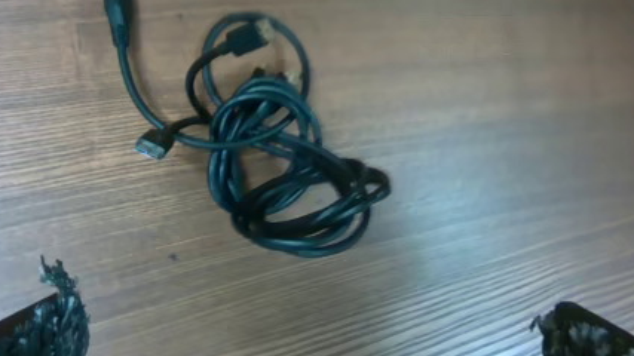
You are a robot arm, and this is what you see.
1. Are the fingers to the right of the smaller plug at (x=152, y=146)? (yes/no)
Yes
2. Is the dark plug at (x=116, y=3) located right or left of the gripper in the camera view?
Left
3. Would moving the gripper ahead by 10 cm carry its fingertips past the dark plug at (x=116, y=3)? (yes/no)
No
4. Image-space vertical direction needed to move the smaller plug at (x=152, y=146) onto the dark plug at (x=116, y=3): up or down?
Up
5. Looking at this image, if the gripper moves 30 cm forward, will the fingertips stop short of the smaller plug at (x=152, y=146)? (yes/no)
No
